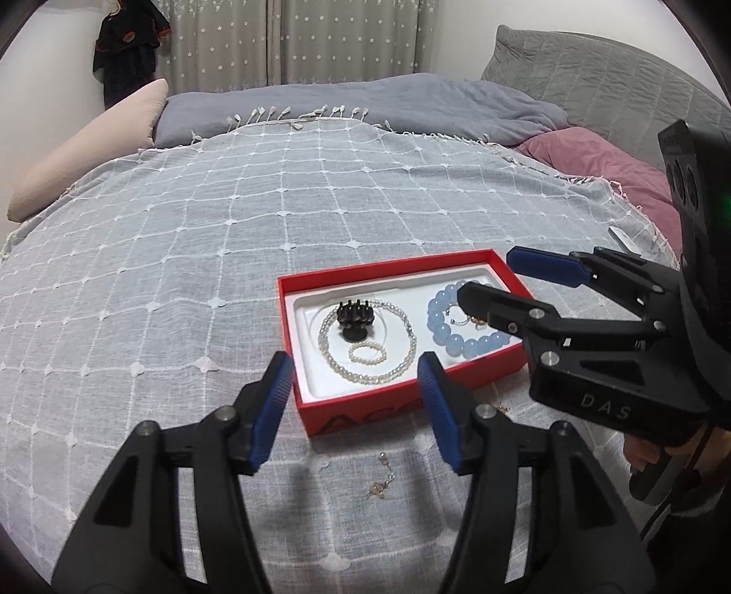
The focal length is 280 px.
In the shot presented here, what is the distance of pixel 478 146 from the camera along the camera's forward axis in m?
0.674

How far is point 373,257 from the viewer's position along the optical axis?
11.24 inches

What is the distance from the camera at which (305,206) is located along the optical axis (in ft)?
1.127

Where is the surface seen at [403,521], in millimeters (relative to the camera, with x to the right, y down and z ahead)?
(24, 134, 128)

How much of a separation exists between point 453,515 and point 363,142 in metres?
0.664

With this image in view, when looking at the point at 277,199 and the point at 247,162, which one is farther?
the point at 247,162

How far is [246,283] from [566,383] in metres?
0.250

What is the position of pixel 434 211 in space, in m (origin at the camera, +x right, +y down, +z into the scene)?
(0.096, -0.118, 0.371)

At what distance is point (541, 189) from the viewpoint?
474 mm

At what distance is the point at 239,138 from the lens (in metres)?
0.550

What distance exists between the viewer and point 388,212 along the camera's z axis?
353mm

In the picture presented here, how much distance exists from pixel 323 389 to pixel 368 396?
0.032 meters

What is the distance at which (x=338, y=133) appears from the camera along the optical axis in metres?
0.596

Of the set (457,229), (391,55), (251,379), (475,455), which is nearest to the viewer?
(475,455)

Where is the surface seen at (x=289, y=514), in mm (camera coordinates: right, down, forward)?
(-43, 129, 125)

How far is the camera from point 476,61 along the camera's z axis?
4.149 feet

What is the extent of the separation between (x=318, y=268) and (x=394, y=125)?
0.588 metres

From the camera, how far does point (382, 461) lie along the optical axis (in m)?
0.155

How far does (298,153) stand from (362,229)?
292 millimetres

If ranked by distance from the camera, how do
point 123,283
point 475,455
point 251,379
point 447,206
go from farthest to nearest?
1. point 447,206
2. point 123,283
3. point 251,379
4. point 475,455

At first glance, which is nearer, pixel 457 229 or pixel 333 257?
pixel 333 257

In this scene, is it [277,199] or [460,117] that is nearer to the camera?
[277,199]

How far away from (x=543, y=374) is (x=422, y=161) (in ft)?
1.791
